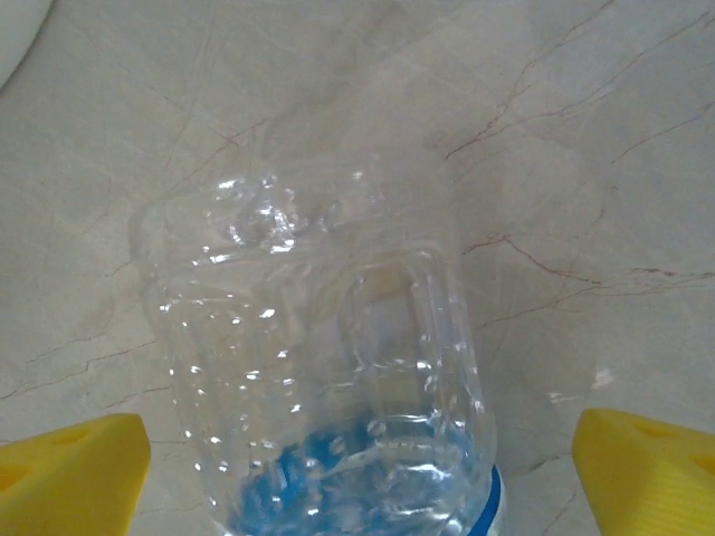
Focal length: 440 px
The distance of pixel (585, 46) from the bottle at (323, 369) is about 105mm.
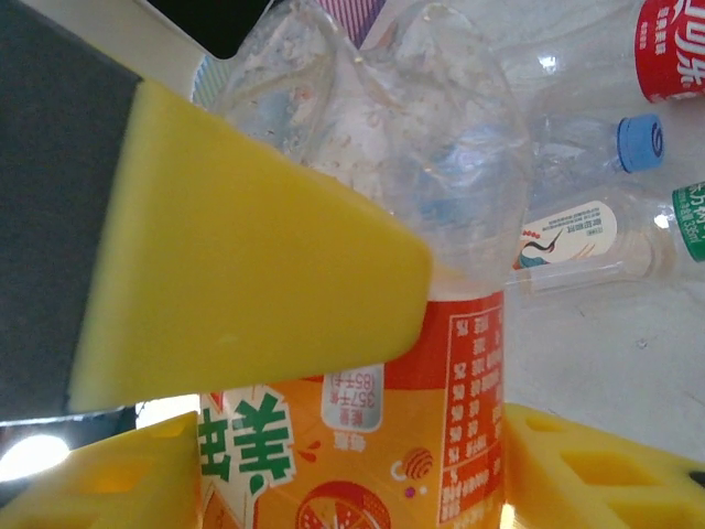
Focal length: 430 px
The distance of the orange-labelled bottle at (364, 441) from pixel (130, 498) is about 33mm.
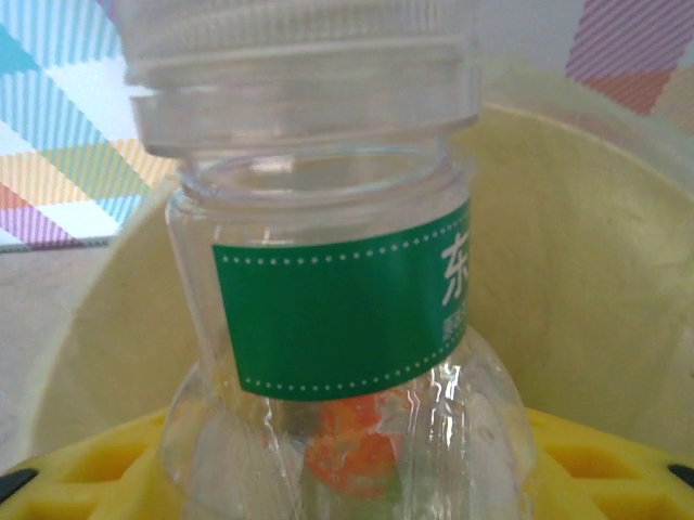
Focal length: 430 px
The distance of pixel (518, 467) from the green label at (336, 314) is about 38mm.
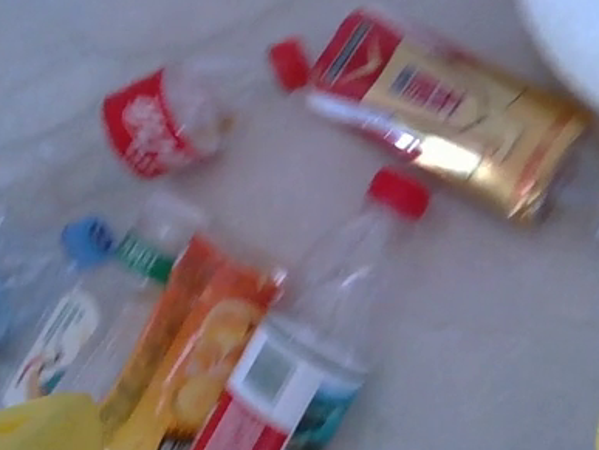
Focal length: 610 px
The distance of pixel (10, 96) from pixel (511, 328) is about 423mm.
